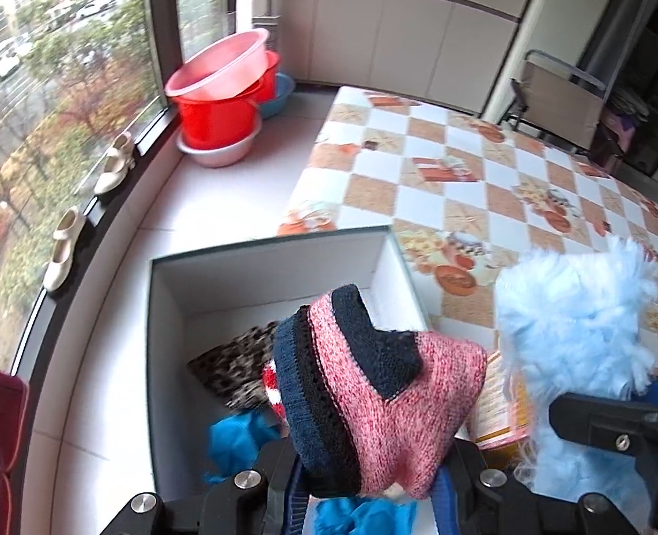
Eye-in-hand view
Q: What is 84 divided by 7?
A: It's 12
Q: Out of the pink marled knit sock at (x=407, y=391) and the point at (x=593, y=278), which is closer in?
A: The pink marled knit sock at (x=407, y=391) is in front.
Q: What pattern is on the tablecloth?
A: It has a checkered pattern with pictures of food and starfish.
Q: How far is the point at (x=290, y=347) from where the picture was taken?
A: The point at (x=290, y=347) sits about 3in away.
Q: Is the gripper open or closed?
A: The gripper is closed around a knitted item.
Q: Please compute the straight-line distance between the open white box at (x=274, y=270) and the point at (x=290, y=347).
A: Estimated: 9in.
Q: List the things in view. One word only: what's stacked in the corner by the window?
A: Basins
